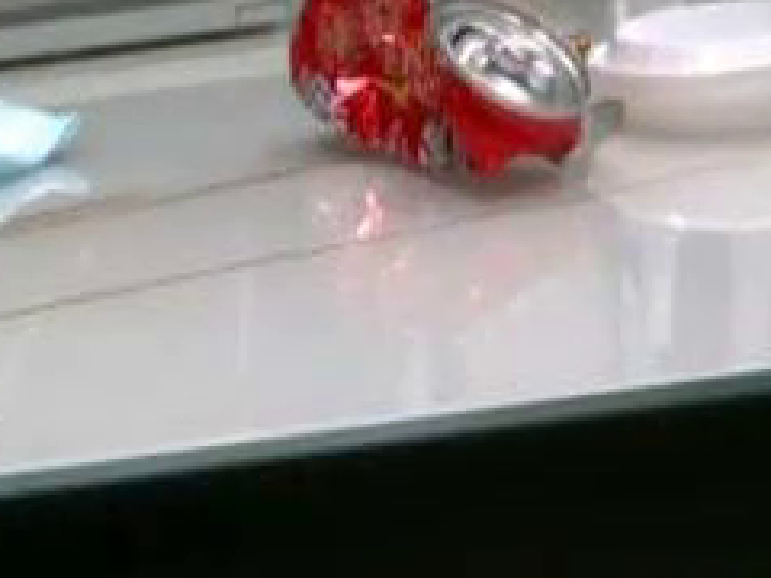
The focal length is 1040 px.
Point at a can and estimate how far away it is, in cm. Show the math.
Position in the image: (515, 88)
Opposite edges: (503, 4), (521, 154)
Apparent size = sqrt((521 - 503)^2 + (154 - 4)^2) = 151 px
Physical size: about 4.6 cm
Depth = focal length * physical size / apparent size = 1040 * 4.6 / 151 = 31.7 cm
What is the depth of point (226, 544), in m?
0.213
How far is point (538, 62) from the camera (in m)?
0.321
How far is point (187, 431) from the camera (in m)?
0.209
